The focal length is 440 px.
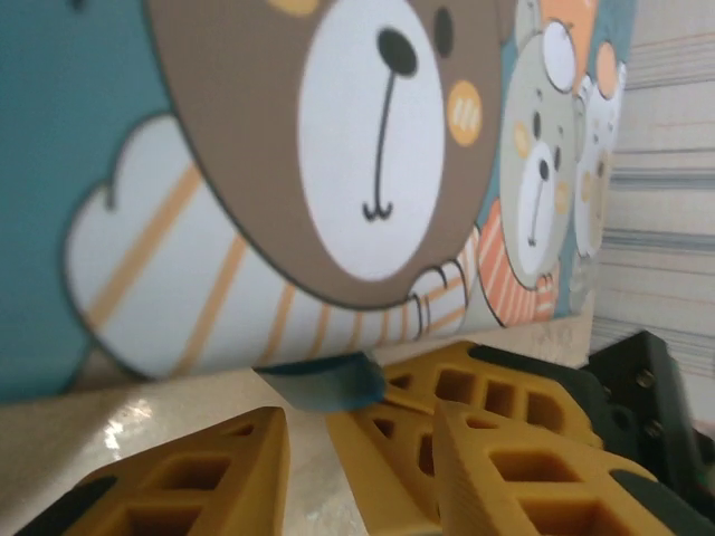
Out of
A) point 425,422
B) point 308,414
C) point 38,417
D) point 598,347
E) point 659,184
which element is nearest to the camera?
point 38,417

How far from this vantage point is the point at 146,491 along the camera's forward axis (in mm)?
61

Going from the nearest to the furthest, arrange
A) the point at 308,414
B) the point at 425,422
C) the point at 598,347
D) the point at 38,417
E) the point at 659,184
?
1. the point at 38,417
2. the point at 425,422
3. the point at 308,414
4. the point at 659,184
5. the point at 598,347

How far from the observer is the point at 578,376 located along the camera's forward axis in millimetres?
123

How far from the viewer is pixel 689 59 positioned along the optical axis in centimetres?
47.3

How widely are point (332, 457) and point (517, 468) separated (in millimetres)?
102

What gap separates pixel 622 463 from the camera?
0.064 metres

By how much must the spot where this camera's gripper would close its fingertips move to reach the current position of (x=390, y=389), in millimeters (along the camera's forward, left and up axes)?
(21, -9, 2)

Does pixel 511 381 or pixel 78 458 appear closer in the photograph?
pixel 78 458

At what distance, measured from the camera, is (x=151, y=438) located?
104 mm

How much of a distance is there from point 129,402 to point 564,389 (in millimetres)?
112

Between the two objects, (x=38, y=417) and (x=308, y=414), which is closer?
(x=38, y=417)

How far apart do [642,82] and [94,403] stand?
24.32 inches

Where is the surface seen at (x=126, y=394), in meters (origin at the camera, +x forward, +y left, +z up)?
(0.098, 0.051, -0.029)

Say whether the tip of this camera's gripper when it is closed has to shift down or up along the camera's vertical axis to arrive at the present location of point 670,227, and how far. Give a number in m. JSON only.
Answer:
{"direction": "up", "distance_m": 0.079}

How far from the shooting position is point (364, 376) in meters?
0.096

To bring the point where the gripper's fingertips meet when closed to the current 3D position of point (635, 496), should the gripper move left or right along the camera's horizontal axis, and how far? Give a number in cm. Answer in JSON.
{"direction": "right", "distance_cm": 3.6}

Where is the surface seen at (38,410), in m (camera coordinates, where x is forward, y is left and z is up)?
(0.085, 0.062, -0.029)

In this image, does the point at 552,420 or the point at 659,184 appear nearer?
the point at 552,420

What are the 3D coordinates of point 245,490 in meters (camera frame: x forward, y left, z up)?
(0.063, 0.016, -0.033)

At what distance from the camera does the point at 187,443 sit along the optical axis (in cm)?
7.4

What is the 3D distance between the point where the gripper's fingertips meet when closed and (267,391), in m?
0.046

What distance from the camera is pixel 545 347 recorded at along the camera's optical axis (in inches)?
14.35

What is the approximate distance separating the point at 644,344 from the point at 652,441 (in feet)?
0.098

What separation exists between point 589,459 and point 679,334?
22.81 inches

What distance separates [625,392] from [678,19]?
535mm

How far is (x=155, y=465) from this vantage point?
0.068 m
